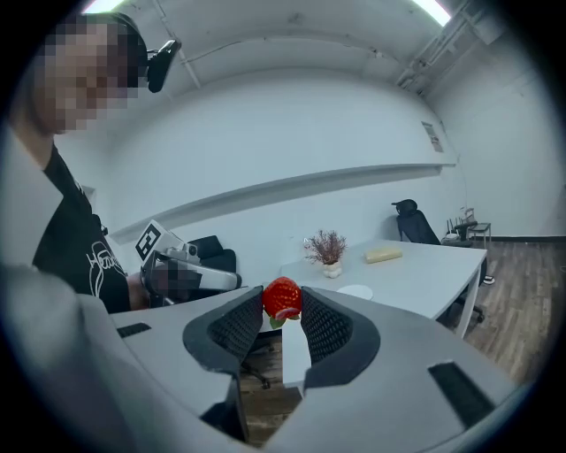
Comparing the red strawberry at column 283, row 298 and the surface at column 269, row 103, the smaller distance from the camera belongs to the red strawberry at column 283, row 298.
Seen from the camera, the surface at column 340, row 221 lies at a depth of 122.2cm.
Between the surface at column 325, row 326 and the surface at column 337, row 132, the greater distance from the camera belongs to the surface at column 337, row 132.
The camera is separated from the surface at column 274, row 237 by 118.8cm.
